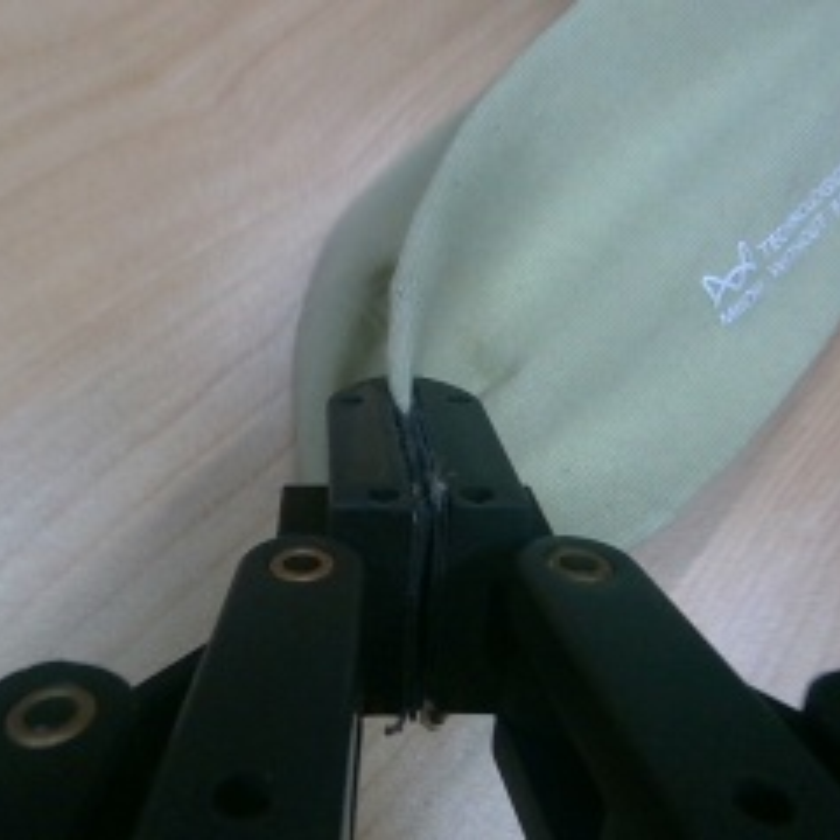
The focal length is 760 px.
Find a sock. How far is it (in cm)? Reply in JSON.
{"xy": [600, 264], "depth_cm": 11.6}
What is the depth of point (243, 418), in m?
0.143
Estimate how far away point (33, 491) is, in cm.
13.6
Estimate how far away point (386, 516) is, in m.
0.077
